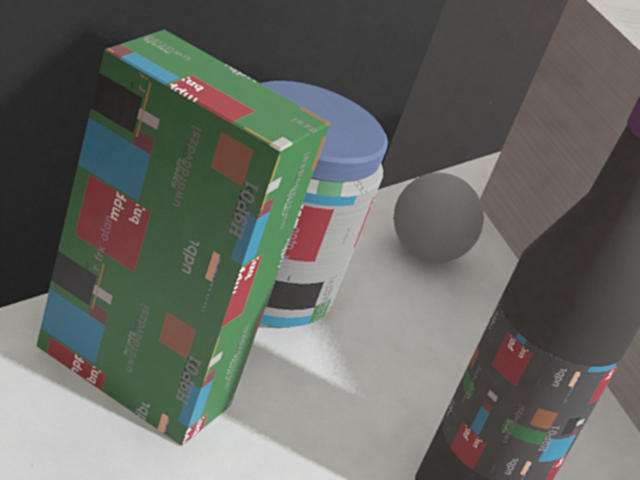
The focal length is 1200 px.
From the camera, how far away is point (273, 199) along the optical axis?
0.50m

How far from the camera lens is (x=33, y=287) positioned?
1175 mm

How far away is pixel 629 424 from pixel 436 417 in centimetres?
12.7

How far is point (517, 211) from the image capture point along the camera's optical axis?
2.680 feet

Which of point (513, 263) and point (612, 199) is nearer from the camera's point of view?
point (612, 199)

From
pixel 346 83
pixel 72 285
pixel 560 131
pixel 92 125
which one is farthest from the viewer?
pixel 346 83

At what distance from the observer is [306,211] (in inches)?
24.23

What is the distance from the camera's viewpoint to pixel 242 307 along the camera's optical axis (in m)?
0.54

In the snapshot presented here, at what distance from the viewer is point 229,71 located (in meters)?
0.52

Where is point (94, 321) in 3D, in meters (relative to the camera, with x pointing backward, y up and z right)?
(-0.566, -0.038, -0.107)

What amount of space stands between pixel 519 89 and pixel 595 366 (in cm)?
159.6

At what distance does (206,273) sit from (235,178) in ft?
0.16

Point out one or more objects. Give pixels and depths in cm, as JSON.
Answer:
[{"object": "ball", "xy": [438, 217], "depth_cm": 73.7}]

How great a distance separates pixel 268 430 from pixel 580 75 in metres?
0.32

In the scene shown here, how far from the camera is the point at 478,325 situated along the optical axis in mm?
731

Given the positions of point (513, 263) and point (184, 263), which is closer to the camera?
point (184, 263)

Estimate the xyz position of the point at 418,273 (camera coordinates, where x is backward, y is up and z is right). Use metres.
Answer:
(-0.759, -0.021, 0.062)

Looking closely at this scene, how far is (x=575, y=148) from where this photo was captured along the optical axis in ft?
2.50
